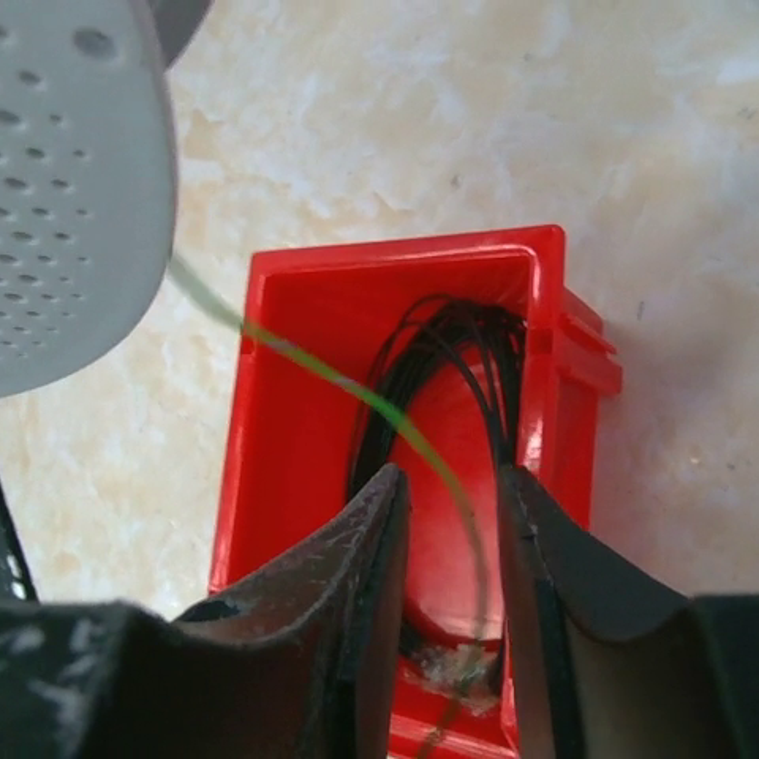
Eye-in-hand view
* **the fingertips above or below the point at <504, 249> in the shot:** Below.
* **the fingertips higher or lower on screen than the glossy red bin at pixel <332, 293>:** Lower.
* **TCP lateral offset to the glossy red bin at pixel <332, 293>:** Left 0.05 meters.
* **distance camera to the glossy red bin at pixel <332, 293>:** 0.25 meters.
